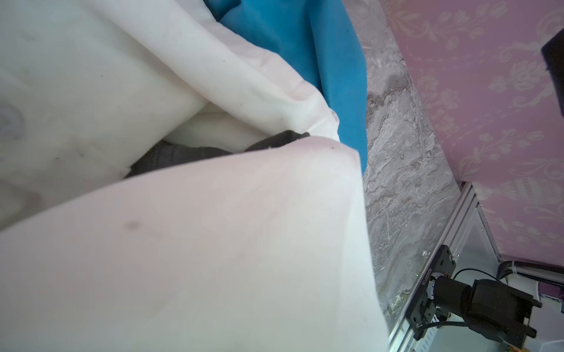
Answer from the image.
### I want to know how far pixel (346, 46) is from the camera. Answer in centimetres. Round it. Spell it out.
twenty-three centimetres

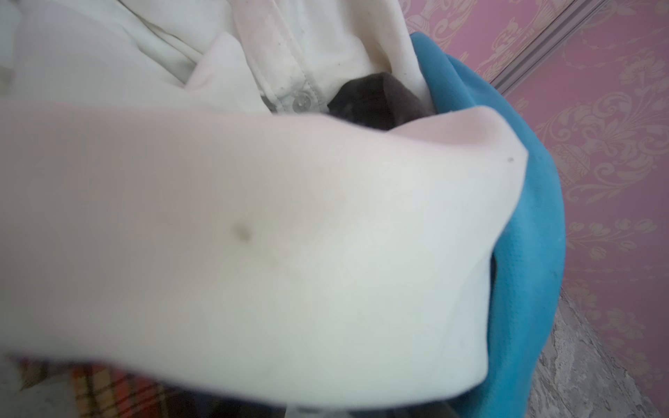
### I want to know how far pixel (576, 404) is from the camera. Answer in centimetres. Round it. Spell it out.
twenty-eight centimetres

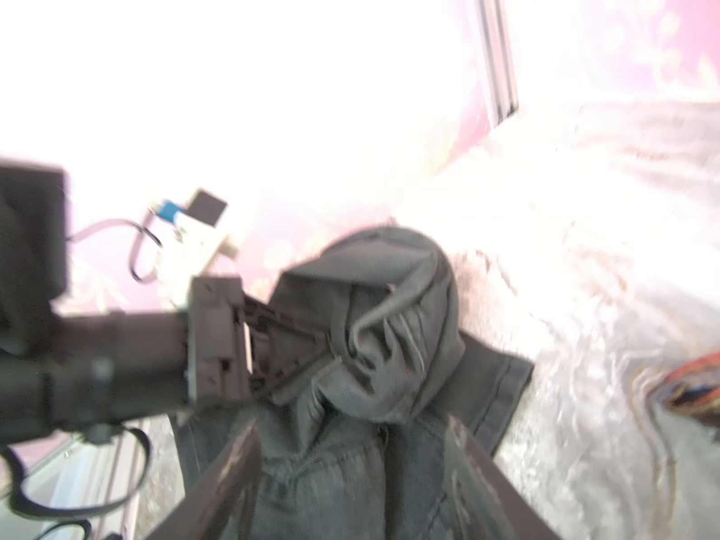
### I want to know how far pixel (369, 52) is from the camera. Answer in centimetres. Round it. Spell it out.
forty-four centimetres

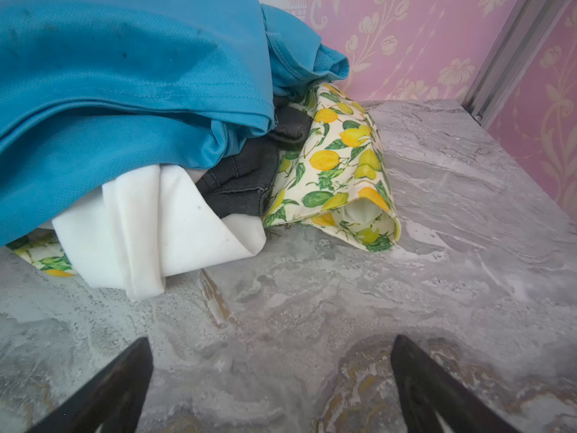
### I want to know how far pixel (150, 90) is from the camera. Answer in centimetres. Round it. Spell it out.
sixteen centimetres

